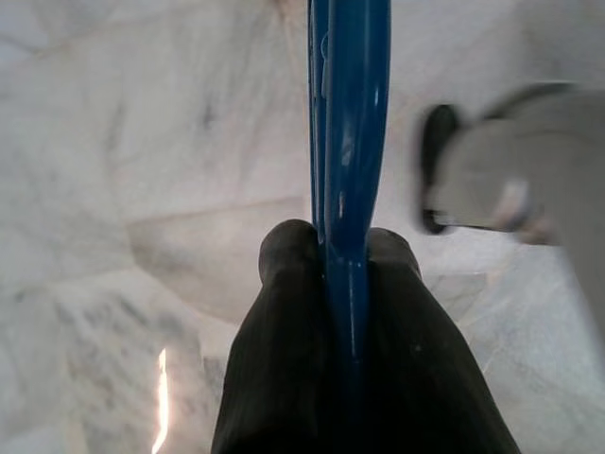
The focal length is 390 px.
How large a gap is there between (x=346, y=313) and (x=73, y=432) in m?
1.076

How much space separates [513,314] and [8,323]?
1.012 m

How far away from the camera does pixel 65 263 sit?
75.8 cm

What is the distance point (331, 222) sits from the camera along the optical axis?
0.066 metres

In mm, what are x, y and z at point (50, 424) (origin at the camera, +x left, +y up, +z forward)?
(594, -449, 877)

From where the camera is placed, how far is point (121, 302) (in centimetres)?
74.5

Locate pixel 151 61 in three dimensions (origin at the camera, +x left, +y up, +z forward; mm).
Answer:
(253, 272, 614)

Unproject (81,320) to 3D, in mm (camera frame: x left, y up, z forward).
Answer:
(467, -188, 784)

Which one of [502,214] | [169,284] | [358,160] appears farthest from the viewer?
[169,284]

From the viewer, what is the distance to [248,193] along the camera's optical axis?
0.643 m

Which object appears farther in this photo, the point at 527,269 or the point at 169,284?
the point at 169,284

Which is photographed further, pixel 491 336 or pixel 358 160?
pixel 491 336

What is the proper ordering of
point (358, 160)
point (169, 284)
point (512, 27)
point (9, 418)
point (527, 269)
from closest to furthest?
point (358, 160), point (512, 27), point (527, 269), point (169, 284), point (9, 418)

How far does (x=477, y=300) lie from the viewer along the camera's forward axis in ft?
2.078

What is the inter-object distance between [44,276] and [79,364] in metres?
0.204

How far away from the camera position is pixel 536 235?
22.5 centimetres

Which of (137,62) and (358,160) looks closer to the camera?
(358,160)

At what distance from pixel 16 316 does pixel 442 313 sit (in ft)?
3.305

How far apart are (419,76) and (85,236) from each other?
2.169ft

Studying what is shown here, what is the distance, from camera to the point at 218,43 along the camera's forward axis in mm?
589

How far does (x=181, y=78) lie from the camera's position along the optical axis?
612 millimetres

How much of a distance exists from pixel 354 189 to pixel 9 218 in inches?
36.73

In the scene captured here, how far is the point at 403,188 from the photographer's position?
59.9 cm
